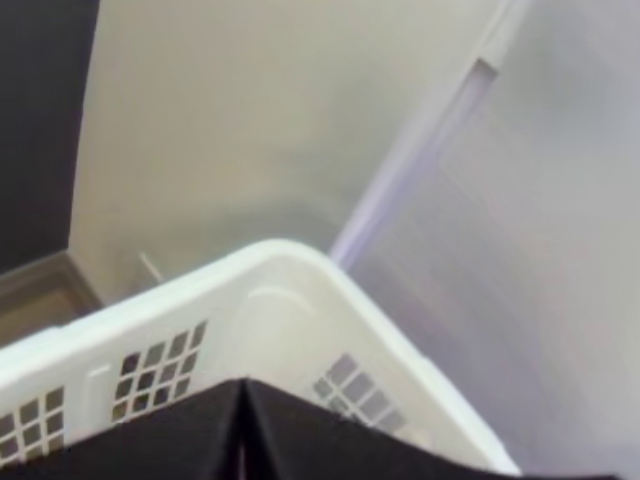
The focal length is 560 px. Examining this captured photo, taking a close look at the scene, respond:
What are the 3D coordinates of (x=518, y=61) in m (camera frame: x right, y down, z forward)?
(0.182, -0.159, 0.469)

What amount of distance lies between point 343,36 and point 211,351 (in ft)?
1.124

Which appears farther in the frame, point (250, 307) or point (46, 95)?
point (46, 95)

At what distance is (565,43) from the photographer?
1.420ft

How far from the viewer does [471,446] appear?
1.347 ft

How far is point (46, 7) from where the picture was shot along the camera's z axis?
744 millimetres

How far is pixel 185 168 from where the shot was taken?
0.816 metres

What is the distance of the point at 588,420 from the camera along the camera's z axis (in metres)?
0.546

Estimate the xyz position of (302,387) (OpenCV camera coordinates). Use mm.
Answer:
(-14, 133, 495)

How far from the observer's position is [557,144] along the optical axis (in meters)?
0.475

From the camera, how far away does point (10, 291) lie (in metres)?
1.173

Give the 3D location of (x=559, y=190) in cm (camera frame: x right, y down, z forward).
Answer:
(22.4, -4.6, 49.1)

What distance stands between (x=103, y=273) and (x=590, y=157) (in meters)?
0.985

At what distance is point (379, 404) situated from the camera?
0.454 m

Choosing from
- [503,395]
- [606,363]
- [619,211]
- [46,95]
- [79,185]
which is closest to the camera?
[619,211]

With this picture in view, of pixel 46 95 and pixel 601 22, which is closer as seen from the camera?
pixel 601 22

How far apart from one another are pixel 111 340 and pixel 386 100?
365mm

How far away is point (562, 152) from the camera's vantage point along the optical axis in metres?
0.475

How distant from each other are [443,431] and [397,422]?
4.2 centimetres

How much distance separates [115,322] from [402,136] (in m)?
0.351

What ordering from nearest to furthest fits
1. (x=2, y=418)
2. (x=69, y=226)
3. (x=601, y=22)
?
1. (x=2, y=418)
2. (x=601, y=22)
3. (x=69, y=226)

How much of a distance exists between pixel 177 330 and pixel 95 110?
671 mm

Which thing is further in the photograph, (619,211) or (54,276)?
(54,276)
